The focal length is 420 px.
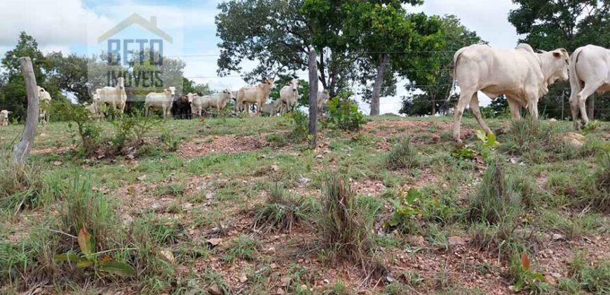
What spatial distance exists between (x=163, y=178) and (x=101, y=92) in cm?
1164

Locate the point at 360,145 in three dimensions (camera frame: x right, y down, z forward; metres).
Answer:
(0.83, -0.04, 6.38)

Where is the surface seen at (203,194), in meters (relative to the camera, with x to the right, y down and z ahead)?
(-1.00, 0.46, 4.19)

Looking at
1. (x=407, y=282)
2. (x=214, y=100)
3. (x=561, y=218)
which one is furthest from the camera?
(x=214, y=100)

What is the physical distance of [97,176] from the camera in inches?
194

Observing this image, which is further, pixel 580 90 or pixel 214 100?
pixel 214 100

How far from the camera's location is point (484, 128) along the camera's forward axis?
646 cm

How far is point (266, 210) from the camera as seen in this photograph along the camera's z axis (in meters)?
3.52

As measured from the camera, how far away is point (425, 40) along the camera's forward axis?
16422 mm

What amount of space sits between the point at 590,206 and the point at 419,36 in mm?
13767

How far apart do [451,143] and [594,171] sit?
2.19 m

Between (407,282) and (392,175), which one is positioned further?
(392,175)

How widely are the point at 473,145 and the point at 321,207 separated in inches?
142

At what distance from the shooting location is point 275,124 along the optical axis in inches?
340

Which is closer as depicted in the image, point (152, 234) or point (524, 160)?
point (152, 234)

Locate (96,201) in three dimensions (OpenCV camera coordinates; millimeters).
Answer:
(-1463, 381, 2967)

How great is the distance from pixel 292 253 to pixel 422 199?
135 cm

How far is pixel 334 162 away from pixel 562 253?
2.73 meters

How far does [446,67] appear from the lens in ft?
69.8

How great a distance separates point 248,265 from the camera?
301 cm

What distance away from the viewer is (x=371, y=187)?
432 cm

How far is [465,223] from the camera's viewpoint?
3.49 m

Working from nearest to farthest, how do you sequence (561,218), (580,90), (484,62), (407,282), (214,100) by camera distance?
(407,282) < (561,218) < (484,62) < (580,90) < (214,100)
